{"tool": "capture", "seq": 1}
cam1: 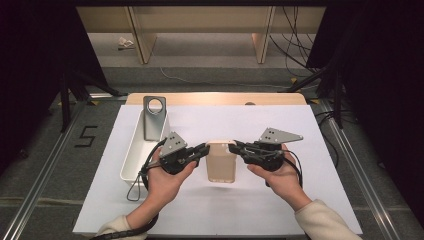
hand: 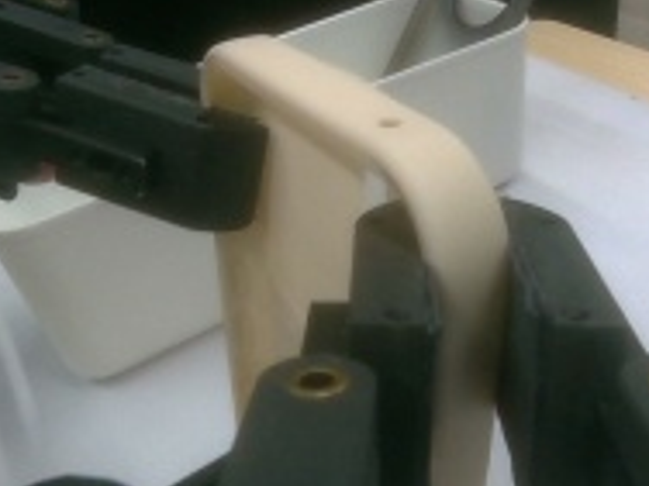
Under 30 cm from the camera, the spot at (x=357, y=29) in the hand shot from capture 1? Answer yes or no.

No.

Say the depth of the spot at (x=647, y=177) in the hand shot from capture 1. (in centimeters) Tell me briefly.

Maybe 41 cm.

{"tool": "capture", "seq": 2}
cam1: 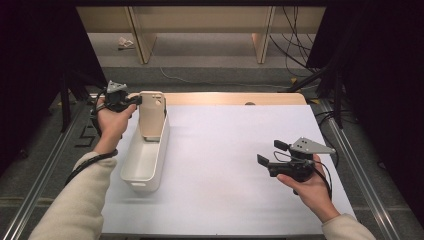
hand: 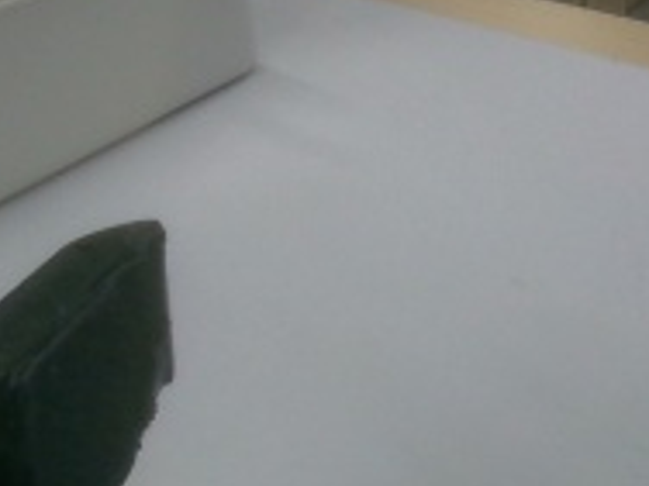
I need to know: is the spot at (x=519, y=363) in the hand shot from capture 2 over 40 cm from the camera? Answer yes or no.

No.

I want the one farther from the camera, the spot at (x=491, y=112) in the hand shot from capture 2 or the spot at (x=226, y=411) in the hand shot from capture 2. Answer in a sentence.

The spot at (x=491, y=112) in the hand shot from capture 2 is the more distant one.

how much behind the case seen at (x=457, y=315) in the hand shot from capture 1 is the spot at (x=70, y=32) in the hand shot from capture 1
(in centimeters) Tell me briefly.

Approximately 10 cm.

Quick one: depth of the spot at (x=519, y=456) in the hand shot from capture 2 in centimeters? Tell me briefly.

24 cm or so.

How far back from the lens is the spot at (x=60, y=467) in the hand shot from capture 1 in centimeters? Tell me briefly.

Approximately 32 cm.

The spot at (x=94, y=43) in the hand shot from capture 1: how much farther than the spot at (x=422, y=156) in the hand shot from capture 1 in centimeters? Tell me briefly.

Close to 9 cm.

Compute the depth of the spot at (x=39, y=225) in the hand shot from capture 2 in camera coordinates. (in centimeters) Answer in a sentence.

I'd estimate 38 cm.

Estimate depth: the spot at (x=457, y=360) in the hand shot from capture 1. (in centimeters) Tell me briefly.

Depth: 9 cm.

